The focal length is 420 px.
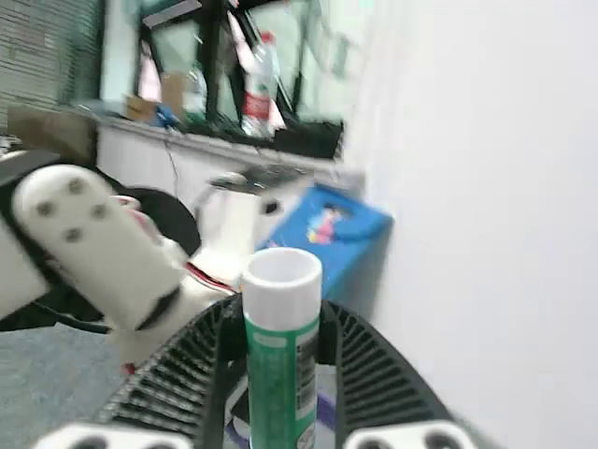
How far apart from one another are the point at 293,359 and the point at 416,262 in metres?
0.527

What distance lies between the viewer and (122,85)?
283.7 cm

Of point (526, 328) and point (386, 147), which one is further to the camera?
point (386, 147)

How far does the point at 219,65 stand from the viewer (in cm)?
189.2

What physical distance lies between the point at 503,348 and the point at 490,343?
17 mm

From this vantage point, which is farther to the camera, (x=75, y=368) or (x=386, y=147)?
(x=386, y=147)

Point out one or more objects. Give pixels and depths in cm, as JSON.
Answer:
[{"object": "green glue stick", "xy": [279, 366], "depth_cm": 11.5}]

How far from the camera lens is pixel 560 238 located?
0.470 m

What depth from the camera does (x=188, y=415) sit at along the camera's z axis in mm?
81

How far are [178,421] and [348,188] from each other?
0.707 m

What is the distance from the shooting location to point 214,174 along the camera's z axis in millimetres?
1345

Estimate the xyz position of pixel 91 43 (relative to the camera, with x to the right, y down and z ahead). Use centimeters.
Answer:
(-145.8, -122.0, 284.0)

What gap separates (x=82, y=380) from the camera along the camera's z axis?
1.588 feet

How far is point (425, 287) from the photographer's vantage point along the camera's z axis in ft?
1.962

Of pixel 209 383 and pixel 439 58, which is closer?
pixel 209 383

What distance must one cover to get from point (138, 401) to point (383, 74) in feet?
2.397

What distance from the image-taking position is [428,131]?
0.639m

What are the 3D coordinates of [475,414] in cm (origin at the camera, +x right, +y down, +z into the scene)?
(20.5, 23.3, 52.0)
